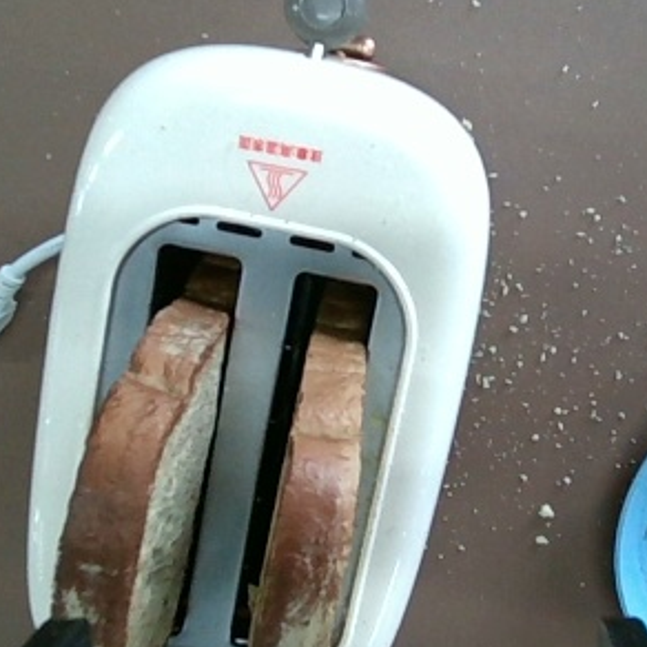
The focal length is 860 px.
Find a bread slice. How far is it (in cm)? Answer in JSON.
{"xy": [313, 521], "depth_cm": 19.6}
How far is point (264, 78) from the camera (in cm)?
24.4
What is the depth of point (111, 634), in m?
0.197
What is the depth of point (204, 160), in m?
0.244
